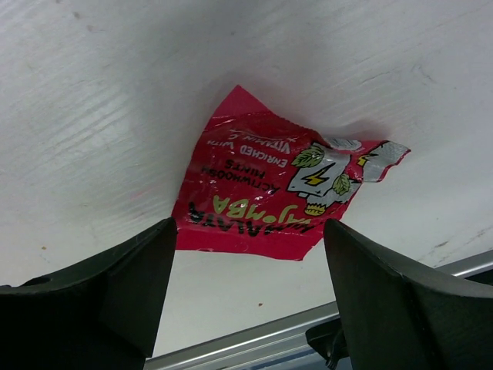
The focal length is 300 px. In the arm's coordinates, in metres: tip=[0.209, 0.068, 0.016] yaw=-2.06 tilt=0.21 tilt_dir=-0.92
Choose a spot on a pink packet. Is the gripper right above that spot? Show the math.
Pink packet: pixel (250, 185)
Going straight down, the gripper lands at: (249, 221)
Offset right in the image ≈ 0.002 m
Offset up in the image ≈ 0.025 m
Image right, in the arm's axes = (cos(yaw), sin(yaw)) = (cos(-2.06), sin(-2.06)) = (-0.470, -0.883)
Image up, in the arm's axes = (-sin(yaw), cos(yaw)) = (0.883, -0.470)
Move = offset right × image right + offset up × image up = 0.002 × (-0.470, -0.883) + 0.025 × (0.883, -0.470) = (0.021, -0.014) m
Goal = tip + move = (0.209, 0.068) + (0.021, -0.014) = (0.230, 0.054) m
Length of the move = √(0.021² + (-0.014)²) = 0.025 m
Lined up (within 0.02 m)? 0.025 ≥ 0.02, so no
